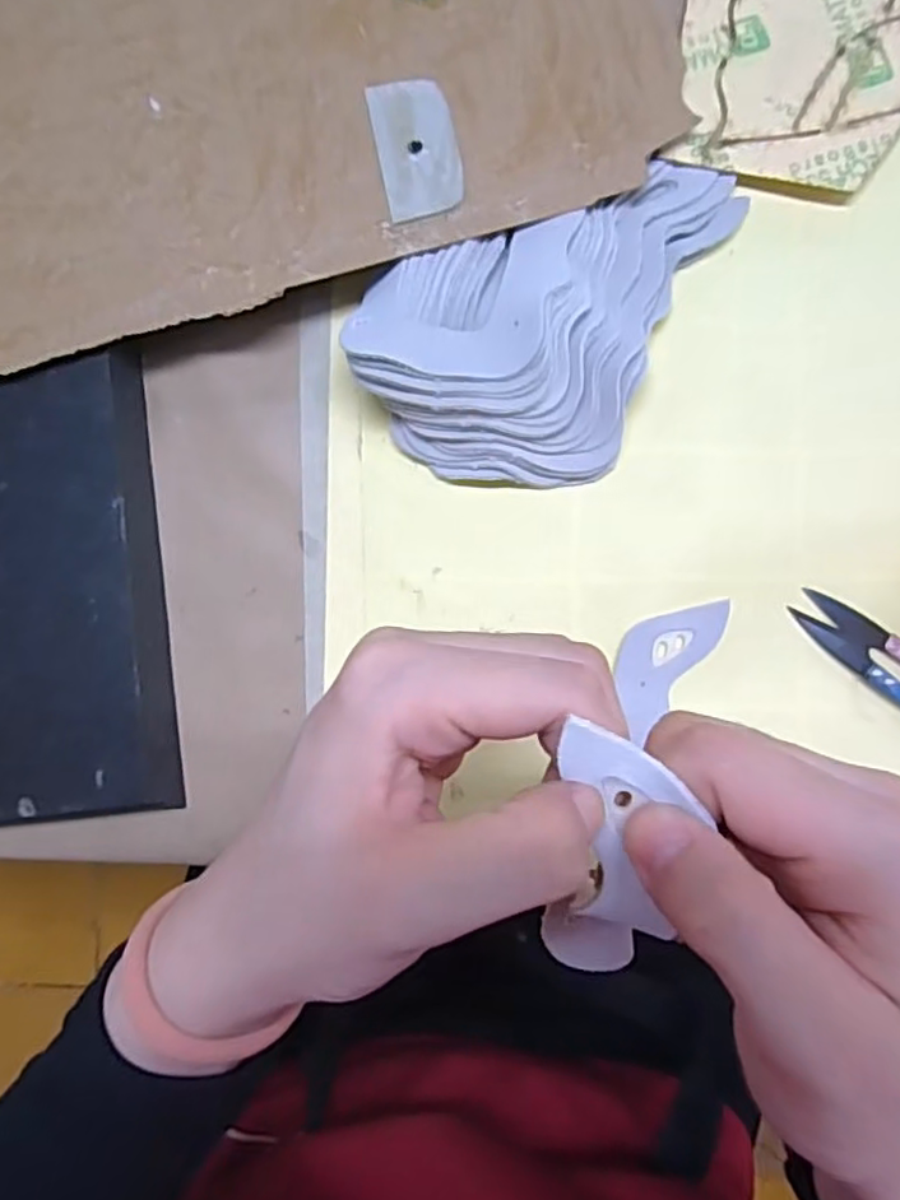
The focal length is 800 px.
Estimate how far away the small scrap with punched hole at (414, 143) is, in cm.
29.1
